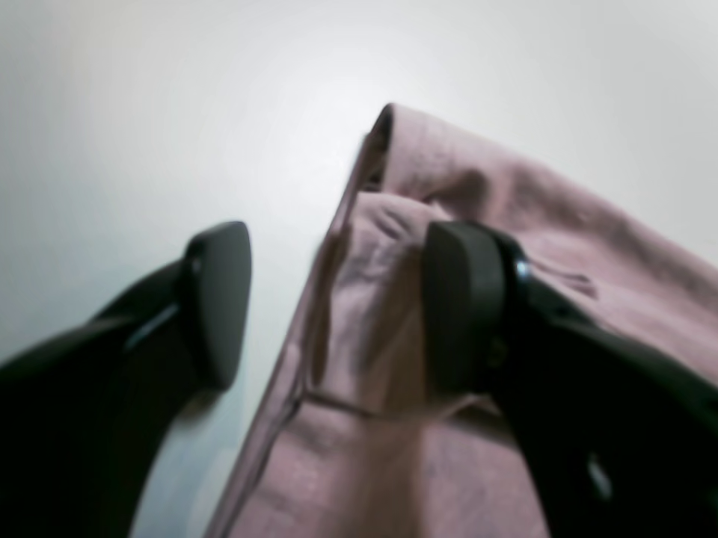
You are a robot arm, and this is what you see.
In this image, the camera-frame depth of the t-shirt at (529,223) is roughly 5.7 in.
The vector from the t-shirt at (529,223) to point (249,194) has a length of 3.8 in.
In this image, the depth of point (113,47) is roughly 5.1 in.
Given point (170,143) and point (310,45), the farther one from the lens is point (310,45).
